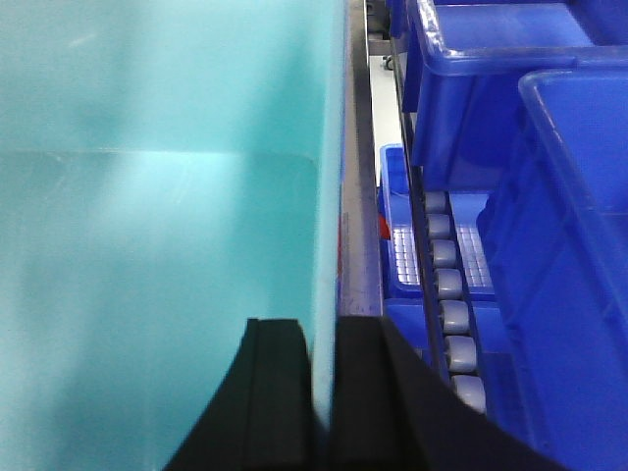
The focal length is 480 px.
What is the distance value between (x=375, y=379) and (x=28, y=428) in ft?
0.667

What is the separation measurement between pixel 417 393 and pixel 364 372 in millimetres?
15

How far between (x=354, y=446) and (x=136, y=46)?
0.186m

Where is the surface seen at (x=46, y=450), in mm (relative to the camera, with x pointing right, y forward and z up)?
(-123, 225, -105)

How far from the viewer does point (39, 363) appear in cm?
22.9

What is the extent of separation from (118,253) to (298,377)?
15.4 centimetres

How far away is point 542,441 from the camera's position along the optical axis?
1.183ft

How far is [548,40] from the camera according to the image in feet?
2.539

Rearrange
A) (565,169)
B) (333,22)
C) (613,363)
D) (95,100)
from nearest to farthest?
(333,22) < (95,100) < (613,363) < (565,169)

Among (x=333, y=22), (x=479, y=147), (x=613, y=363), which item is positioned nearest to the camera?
(x=333, y=22)

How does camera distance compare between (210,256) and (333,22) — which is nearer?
(333,22)

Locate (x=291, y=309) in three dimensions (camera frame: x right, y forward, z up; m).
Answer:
(-0.010, 0.228, -0.041)

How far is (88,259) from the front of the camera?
0.222 metres

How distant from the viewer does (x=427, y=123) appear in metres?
0.478

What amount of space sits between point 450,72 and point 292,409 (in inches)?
15.08

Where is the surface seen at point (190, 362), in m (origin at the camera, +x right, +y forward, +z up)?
(-0.058, 0.229, -0.066)

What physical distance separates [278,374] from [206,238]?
134 mm

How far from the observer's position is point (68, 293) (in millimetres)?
224

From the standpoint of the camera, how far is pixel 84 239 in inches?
8.72

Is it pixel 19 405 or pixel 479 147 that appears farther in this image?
pixel 479 147

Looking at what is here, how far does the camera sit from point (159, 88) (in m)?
0.210

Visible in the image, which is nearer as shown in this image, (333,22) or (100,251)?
(333,22)

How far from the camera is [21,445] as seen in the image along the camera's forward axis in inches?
8.84
